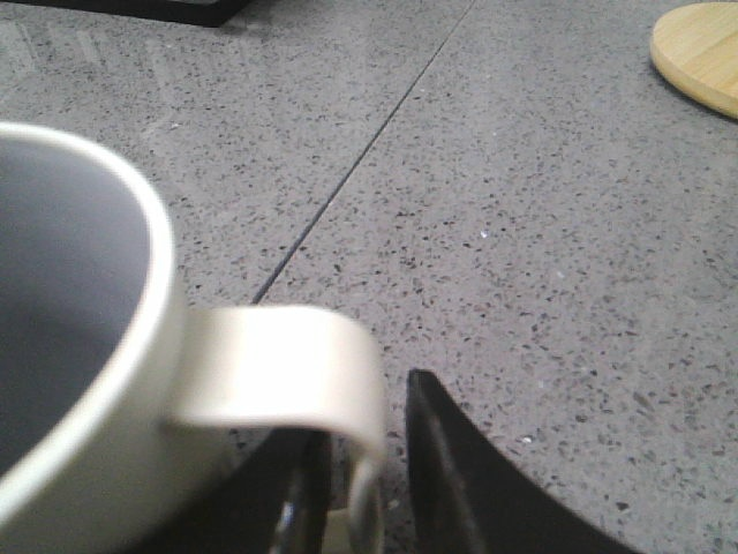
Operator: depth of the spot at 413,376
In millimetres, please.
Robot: 115 millimetres
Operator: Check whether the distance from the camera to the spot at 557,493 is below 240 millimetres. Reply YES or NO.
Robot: YES
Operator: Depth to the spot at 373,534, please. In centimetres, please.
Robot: 11.2 centimetres
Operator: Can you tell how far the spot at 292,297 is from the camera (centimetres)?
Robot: 19.1 centimetres
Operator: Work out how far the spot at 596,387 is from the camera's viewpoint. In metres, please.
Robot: 0.165 metres
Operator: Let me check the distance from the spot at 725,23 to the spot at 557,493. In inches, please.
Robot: 11.8 inches
